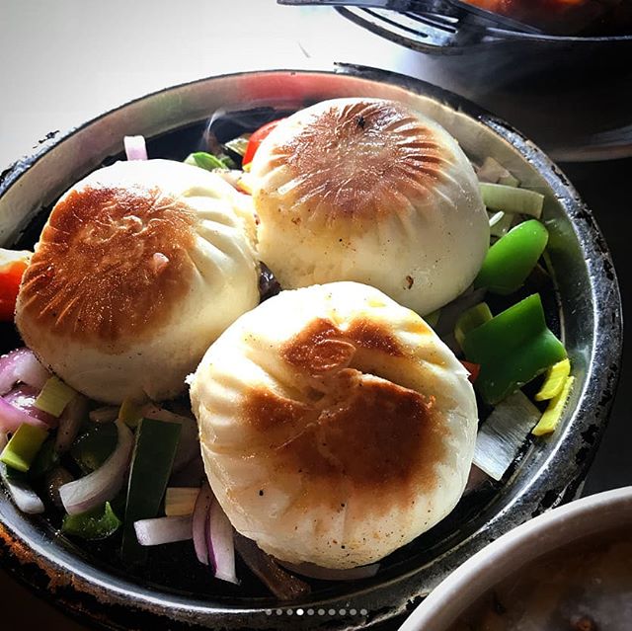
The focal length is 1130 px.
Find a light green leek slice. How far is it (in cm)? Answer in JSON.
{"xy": [512, 199], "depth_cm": 38.7}
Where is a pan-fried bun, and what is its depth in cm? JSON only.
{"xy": [333, 425], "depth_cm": 29.9}
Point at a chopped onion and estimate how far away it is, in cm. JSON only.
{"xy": [331, 572], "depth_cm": 31.8}
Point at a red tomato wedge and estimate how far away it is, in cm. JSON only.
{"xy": [258, 140], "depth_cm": 40.5}
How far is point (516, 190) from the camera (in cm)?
38.8
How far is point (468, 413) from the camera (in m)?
0.313
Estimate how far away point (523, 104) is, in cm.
44.6
